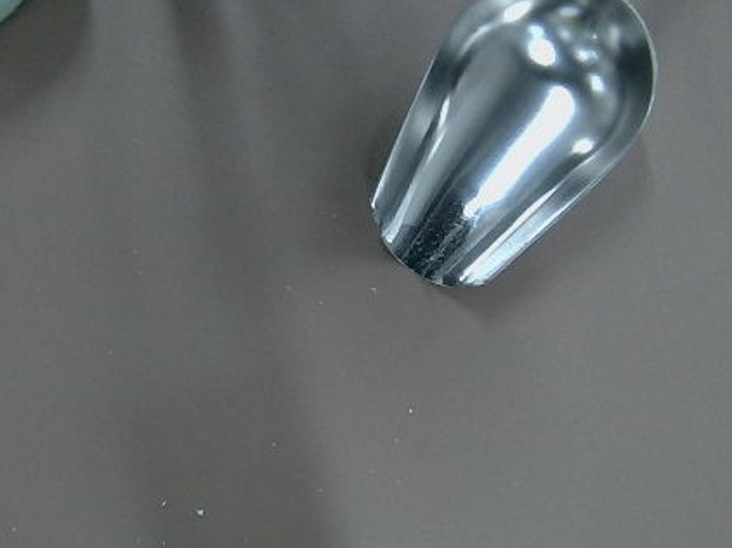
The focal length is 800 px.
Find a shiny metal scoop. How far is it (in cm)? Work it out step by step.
Location: (535, 99)
Edges: (446, 40), (627, 148)
Span in the image = √((627 − 446)² + (148 − 40)²) = 211 px
Physical span ≈ 9.6 cm
Distance from the camera = focal length × physical span / span in the image = 800 × 9.6 / 211 = 36.4 cm
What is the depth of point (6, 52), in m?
0.43
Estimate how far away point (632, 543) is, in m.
0.38
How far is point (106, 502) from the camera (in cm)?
41.4
